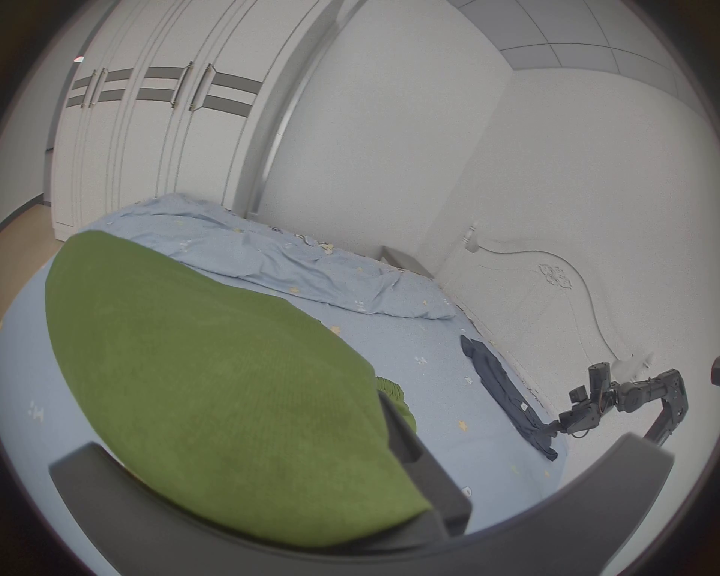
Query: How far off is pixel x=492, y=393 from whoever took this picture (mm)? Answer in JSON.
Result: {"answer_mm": 607}
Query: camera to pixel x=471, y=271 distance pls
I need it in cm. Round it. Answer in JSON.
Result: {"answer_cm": 129}
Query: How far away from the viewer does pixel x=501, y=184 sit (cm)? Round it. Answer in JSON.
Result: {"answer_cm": 118}
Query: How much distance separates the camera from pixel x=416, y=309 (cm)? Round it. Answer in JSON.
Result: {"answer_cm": 86}
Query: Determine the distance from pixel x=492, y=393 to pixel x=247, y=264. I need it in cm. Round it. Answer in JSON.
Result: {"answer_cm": 99}
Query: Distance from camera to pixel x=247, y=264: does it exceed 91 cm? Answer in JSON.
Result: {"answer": false}
